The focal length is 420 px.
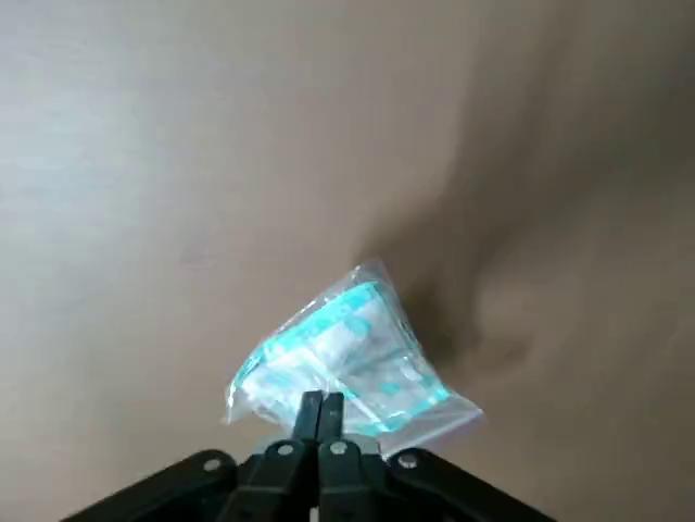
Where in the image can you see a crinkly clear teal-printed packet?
[345,363]

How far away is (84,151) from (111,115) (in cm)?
2.1

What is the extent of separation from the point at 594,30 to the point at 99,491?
43.7cm

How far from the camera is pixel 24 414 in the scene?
27.7 cm

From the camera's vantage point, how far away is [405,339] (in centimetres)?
17.8

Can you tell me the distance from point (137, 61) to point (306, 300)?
0.382ft

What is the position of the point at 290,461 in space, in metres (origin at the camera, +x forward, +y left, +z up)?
(0.103, 0.014, -0.049)

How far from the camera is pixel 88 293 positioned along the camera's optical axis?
206 mm

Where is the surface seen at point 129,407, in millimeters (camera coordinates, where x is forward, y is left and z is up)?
(264, 139, -91)

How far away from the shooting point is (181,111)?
148 mm

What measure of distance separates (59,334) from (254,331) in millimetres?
109

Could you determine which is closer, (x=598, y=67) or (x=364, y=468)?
(x=364, y=468)

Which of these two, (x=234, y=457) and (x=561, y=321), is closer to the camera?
(x=561, y=321)

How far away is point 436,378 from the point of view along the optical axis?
0.185m

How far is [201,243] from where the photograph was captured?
18.3cm

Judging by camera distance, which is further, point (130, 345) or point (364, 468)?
point (130, 345)

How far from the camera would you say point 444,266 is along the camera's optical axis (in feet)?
0.604

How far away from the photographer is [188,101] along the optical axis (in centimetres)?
14.6
